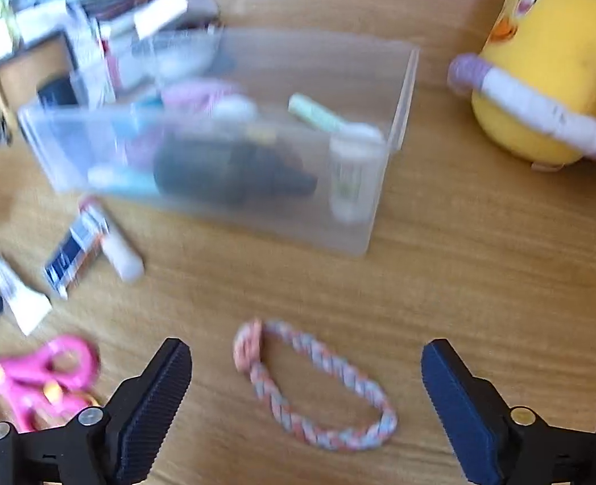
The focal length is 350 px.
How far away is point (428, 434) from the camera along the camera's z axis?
0.121 metres

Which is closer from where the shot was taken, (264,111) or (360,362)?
(360,362)

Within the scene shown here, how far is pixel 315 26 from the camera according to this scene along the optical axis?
13.55 inches

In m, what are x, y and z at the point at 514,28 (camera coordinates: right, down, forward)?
(0.156, -0.159, 0.185)

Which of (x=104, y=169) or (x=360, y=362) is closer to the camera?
(x=360, y=362)

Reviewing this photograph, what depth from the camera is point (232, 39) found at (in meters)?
0.266

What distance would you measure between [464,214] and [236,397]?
6.75 inches

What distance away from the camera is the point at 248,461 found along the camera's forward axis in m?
0.117

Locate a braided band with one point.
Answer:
(317, 389)

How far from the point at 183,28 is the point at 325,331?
0.365 m

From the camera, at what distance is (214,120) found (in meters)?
0.147

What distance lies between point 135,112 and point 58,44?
10.08 inches

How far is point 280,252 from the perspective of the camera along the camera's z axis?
7.51 inches

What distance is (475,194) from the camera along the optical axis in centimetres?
22.1

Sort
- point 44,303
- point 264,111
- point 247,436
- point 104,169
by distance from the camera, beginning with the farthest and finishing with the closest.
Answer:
point 264,111
point 104,169
point 44,303
point 247,436

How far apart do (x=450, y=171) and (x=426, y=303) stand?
4.72 inches

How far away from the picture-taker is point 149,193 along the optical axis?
0.210 m

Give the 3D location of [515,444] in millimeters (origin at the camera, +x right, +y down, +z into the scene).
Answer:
(49, 46, 59)
